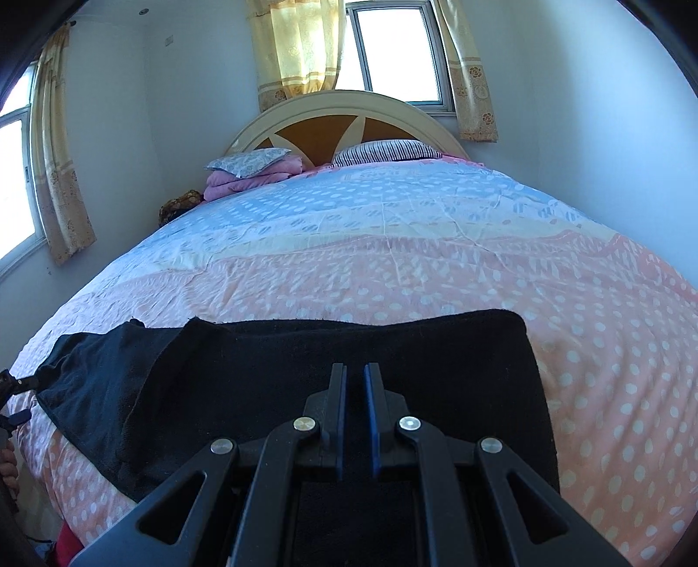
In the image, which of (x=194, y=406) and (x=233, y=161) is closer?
(x=194, y=406)

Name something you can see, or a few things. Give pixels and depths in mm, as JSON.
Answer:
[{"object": "pants", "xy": [271, 375], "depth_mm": 147}, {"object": "striped pillow", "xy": [384, 151], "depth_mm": 1311}]

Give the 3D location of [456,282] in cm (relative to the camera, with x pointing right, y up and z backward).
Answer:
(9.5, 1.6, -23.1)

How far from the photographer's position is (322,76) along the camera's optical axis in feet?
4.34

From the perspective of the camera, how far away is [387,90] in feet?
4.74

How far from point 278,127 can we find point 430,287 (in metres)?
1.81

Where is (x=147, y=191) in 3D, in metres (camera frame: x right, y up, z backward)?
(-1.624, 0.873, -1.561)

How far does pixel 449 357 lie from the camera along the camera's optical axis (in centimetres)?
13.6

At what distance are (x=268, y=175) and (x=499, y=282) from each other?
4.485 ft

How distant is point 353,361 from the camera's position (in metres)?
0.15

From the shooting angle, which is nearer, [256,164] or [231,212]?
[231,212]

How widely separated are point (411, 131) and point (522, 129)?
2.822 ft

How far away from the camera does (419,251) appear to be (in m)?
0.30

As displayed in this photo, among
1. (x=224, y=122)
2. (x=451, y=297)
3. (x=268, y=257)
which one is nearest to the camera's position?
(x=451, y=297)

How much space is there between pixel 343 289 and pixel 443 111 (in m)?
1.88

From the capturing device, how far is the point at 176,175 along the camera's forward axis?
1691mm

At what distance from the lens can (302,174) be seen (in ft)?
4.32

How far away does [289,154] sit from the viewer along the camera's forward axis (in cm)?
135.0
